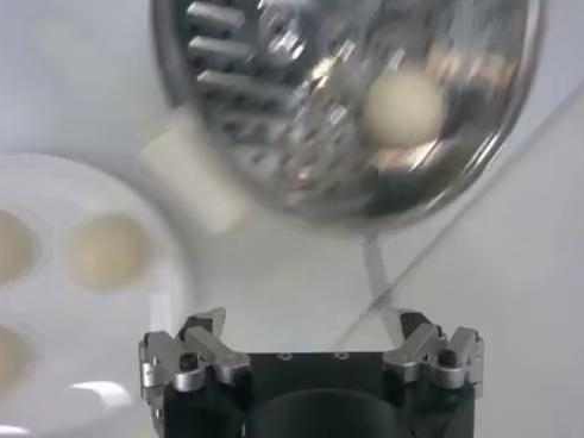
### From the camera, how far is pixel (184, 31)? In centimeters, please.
about 28.7 cm

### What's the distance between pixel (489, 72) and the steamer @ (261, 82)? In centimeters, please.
about 20.2 cm

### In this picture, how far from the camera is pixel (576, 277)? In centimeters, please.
about 72.5 cm

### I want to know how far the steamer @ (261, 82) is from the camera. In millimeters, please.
about 317 mm

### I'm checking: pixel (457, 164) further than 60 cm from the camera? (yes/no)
no

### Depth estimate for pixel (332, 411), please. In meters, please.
about 0.130 m

